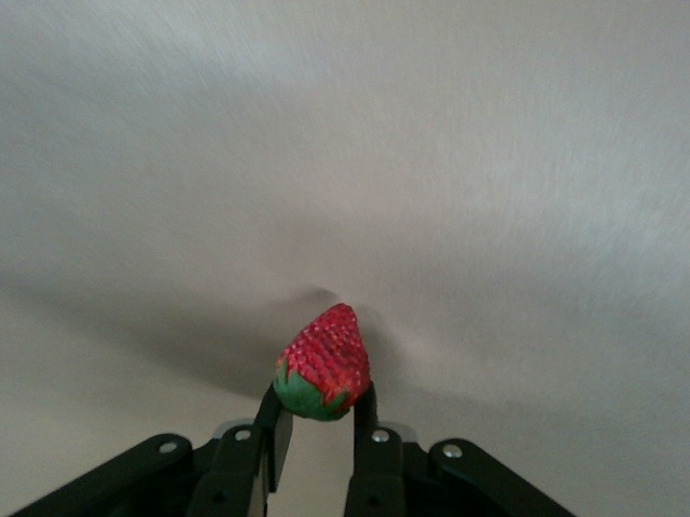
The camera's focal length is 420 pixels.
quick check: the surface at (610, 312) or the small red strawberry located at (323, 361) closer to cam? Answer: The small red strawberry located at (323, 361).
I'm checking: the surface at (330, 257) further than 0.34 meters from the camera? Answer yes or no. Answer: No.
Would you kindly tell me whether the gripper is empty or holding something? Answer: Holding something
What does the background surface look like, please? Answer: Plain, pale grey and slightly shiny
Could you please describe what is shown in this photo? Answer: A red strawberry with a green leafy cap, possibly a toy one, sits between the tips of two black gripper fingers. Behind it is a plain, pale greyish surface with soft shadows and a slight sheen.
